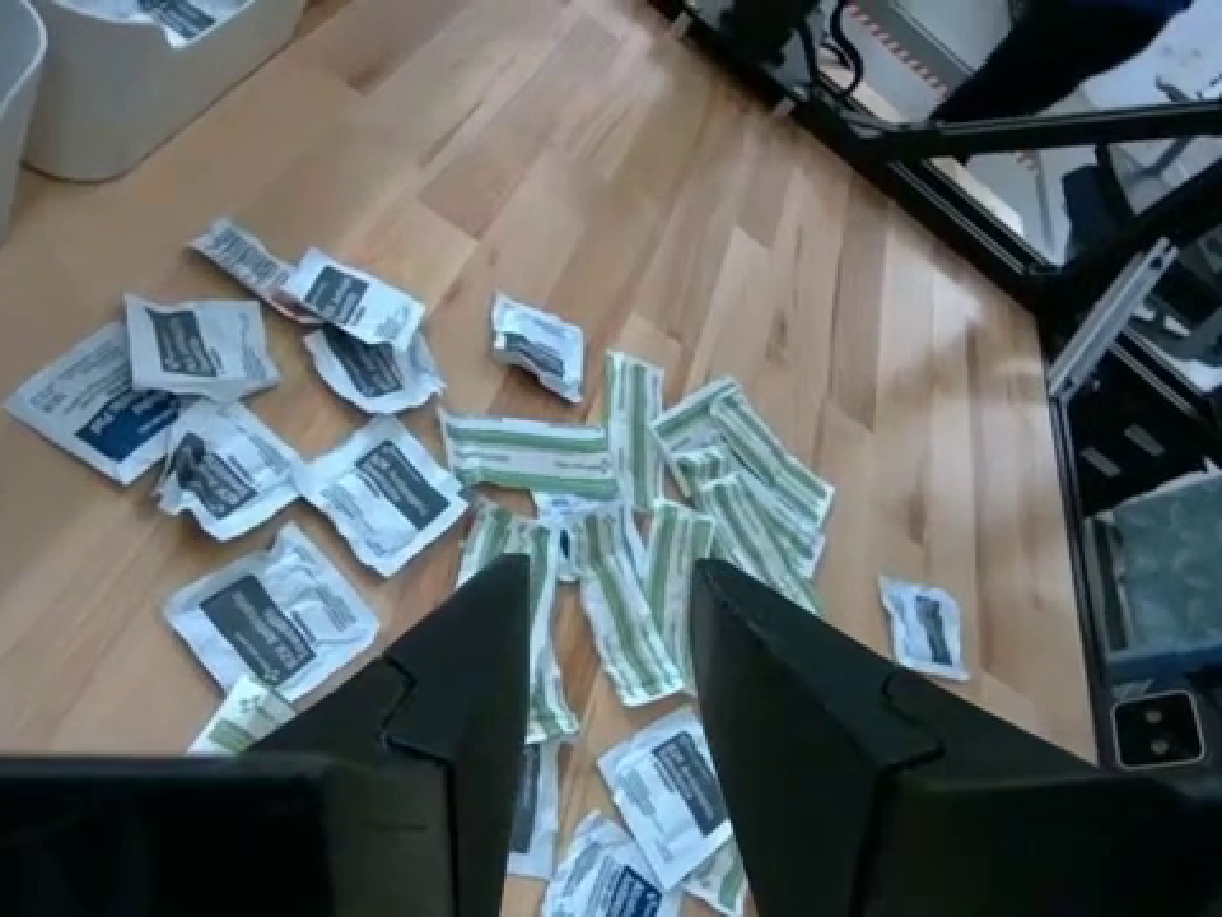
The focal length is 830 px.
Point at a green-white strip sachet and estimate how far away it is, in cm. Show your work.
Position in the image: (632, 650)
Endpoints: (583, 518), (654, 701)
Size in the image = sqrt((654 - 583)^2 + (701 - 518)^2) = 196 px
True size: about 8.1 cm
Distance from the camera = focal length * true size / size in the image = 830 * 8.1 / 196 = 34.3 cm
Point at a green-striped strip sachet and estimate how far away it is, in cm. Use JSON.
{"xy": [507, 533], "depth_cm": 33.4}
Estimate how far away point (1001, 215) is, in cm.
77.2
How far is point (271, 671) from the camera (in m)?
0.263
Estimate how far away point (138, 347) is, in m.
0.286
